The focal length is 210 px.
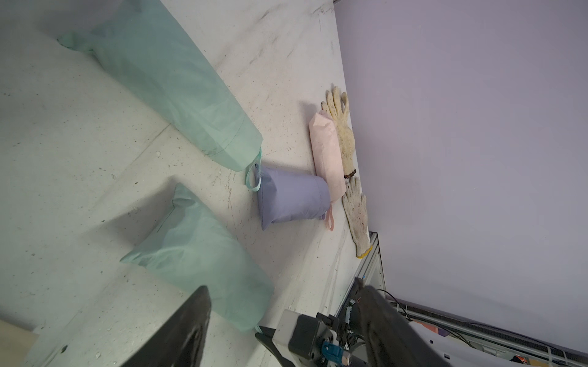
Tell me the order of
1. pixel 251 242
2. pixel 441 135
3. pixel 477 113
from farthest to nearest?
1. pixel 441 135
2. pixel 477 113
3. pixel 251 242

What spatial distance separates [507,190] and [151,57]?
0.750m

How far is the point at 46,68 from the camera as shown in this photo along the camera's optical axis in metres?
0.153

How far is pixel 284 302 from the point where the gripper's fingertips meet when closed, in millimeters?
293

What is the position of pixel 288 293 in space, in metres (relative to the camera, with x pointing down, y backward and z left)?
(0.184, -0.359, 0.003)

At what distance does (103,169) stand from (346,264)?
53.5cm

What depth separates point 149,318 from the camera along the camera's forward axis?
0.197m

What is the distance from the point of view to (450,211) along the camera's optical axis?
599 mm

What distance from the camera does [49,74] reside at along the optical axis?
15.4 centimetres

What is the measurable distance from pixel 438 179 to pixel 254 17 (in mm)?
599

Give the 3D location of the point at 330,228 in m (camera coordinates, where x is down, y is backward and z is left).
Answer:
(0.104, -0.480, -0.096)

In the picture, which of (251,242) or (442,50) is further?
(442,50)

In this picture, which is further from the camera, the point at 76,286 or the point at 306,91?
the point at 306,91

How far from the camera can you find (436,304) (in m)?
0.710

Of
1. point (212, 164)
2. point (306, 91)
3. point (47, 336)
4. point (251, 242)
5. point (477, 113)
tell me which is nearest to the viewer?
point (47, 336)

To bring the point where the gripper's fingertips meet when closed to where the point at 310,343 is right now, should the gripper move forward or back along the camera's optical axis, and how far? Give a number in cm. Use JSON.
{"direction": "forward", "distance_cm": 11.4}

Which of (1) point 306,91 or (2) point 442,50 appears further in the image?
(2) point 442,50

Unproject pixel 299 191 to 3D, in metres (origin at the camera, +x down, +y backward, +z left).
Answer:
(0.016, -0.331, -0.016)

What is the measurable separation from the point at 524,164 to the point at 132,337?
0.771 meters

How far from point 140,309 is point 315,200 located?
0.868 ft

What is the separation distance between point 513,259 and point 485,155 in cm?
28.1

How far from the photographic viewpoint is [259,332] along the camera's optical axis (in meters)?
0.278

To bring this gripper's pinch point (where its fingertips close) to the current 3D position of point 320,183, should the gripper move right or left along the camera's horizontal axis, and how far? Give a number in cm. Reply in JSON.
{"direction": "right", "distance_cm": 5.7}

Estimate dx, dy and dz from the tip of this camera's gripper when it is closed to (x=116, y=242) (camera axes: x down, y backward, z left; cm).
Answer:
(0.0, -8.4, 15.1)

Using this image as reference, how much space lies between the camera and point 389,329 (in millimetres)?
70

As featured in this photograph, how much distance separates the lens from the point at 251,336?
0.292 meters

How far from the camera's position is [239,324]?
24.1cm
